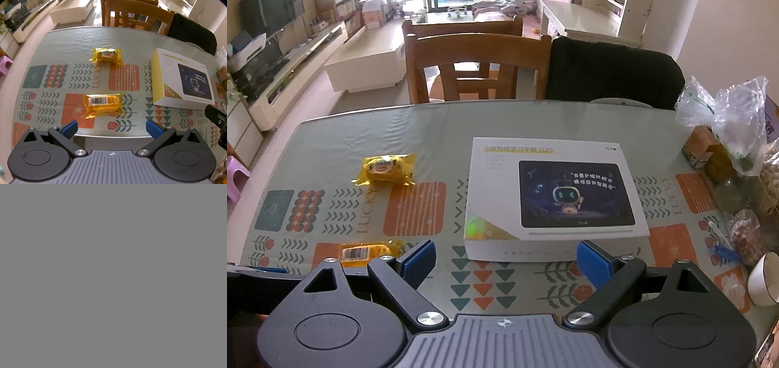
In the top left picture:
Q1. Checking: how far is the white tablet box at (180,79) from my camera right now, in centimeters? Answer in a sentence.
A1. Along the camera's viewing axis, the white tablet box at (180,79) is 27.7 cm out.

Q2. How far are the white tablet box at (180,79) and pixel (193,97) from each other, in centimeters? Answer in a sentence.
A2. A string stretched from the white tablet box at (180,79) to pixel (193,97) would measure 7.4 cm.

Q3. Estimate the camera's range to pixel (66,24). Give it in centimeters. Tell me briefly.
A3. The camera sees pixel (66,24) at a depth of 146.6 cm.

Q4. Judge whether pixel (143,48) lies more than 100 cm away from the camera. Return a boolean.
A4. False

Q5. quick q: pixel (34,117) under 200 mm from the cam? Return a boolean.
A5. False

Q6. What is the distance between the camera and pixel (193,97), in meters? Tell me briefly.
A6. From the lens, pixel (193,97) is about 0.261 m away.

